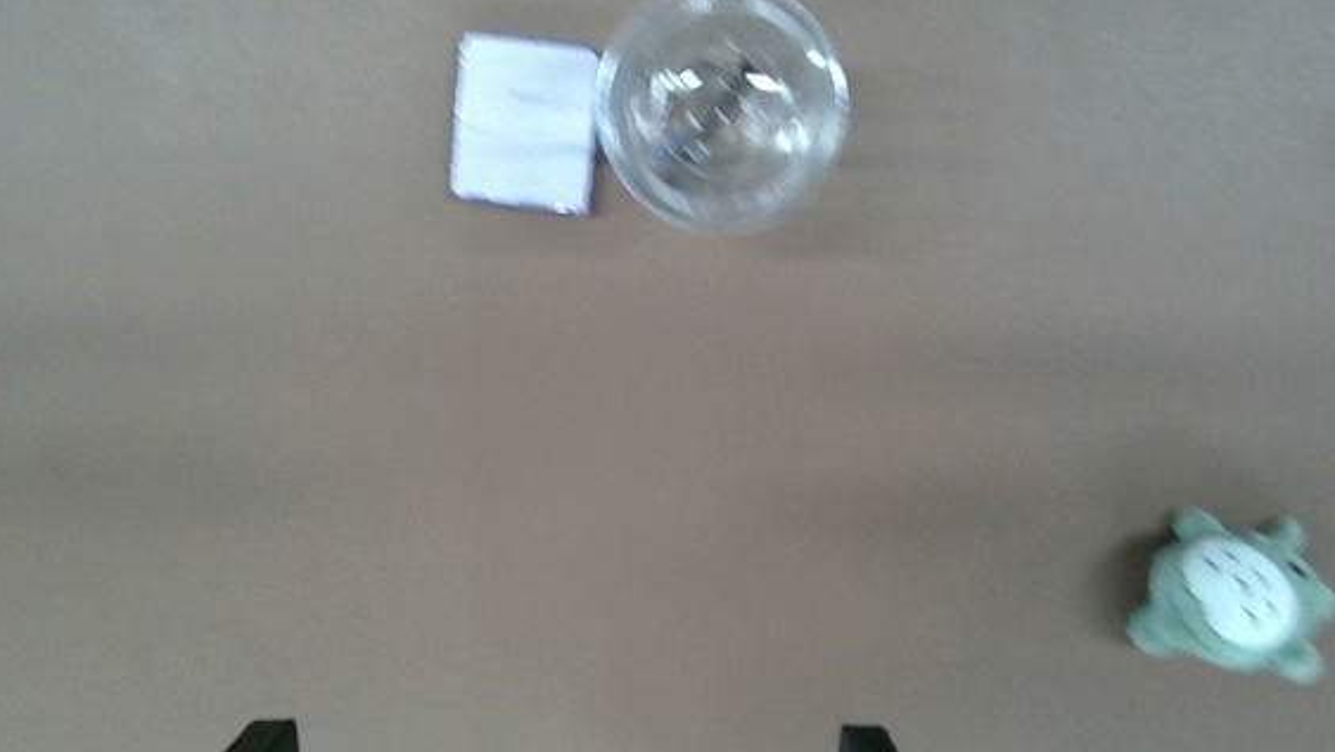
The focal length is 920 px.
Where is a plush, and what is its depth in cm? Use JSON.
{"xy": [1236, 598], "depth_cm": 50.7}
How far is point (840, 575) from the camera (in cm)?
57.7
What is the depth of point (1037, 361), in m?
0.537
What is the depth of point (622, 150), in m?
0.377
